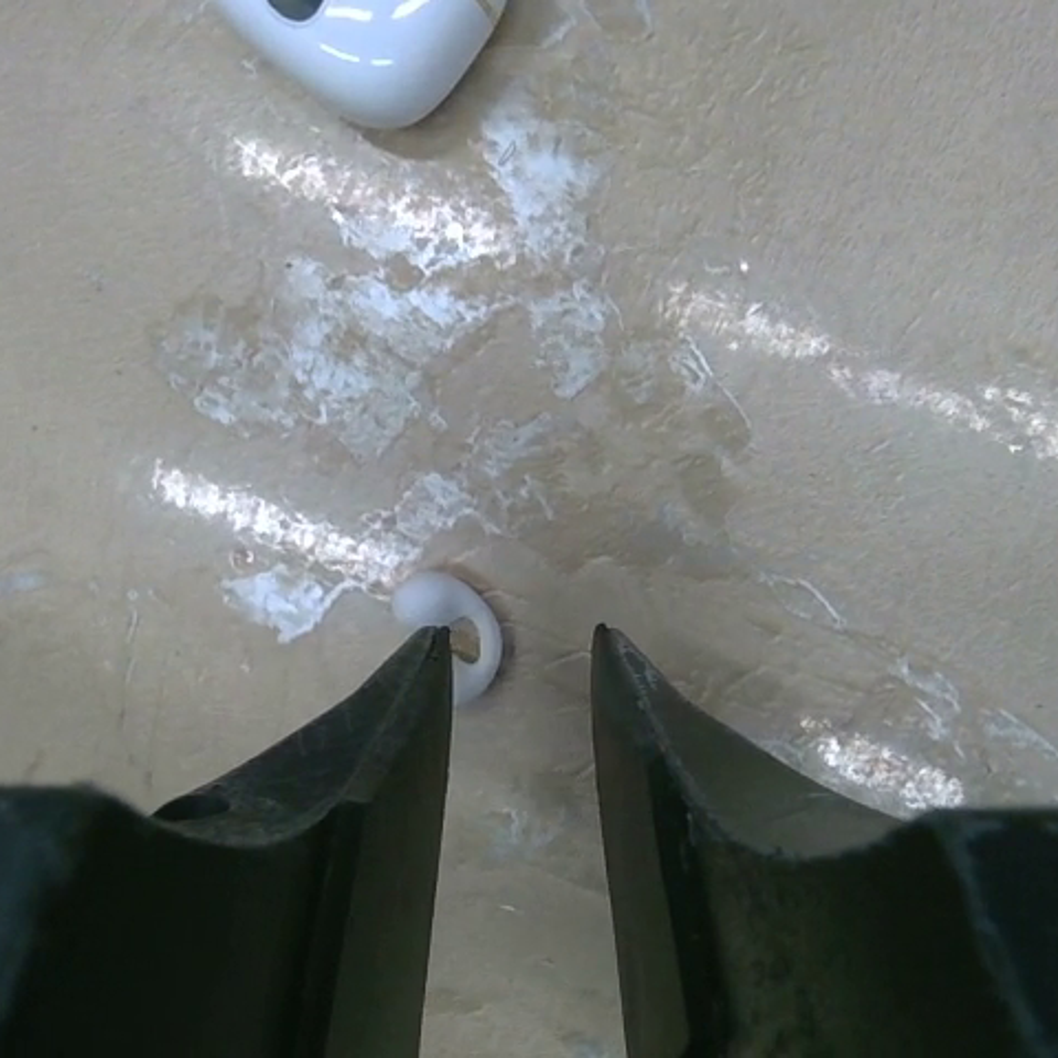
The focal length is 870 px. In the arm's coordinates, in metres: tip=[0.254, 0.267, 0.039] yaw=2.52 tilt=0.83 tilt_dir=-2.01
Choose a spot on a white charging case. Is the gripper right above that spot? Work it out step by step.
White charging case: pixel (380, 60)
Going straight down, the gripper lands at: (546, 621)
Offset right in the image: about -0.024 m
Offset up in the image: about 0.101 m
Image right, in the arm's axes = (cos(yaw), sin(yaw)) = (cos(2.52), sin(2.52)) = (-0.813, 0.582)
Image up, in the arm's axes = (-sin(yaw), cos(yaw)) = (-0.582, -0.813)
Move = offset right * image right + offset up * image up = -0.024 * (-0.813, 0.582) + 0.101 * (-0.582, -0.813) = (-0.039, -0.096) m
Target = tip + move = (0.254, 0.267) + (-0.039, -0.096) = (0.215, 0.171) m
Distance to move = sqrt((-0.039)^2 + (-0.096)^2) = 0.104 m
Lined up (within 0.02 m)? 0.104 >= 0.02, so no
